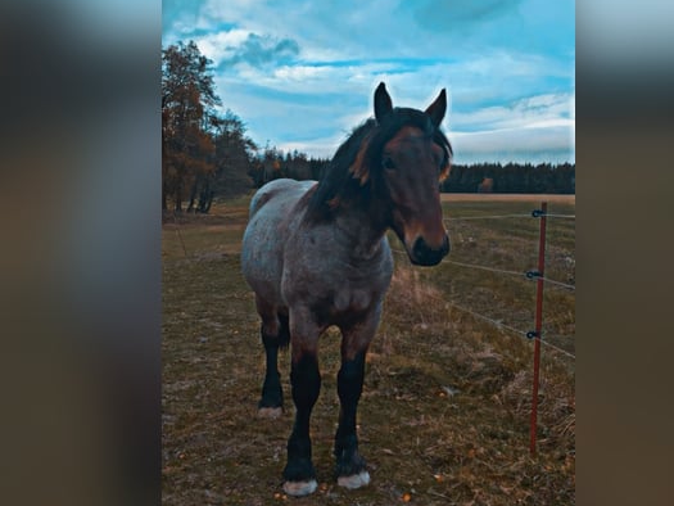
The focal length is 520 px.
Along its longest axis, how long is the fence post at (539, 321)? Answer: Approx. 1.34 metres.
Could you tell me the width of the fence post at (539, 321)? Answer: Approx. 0.03 metres.
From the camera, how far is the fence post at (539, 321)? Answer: Approx. 2.77 metres.
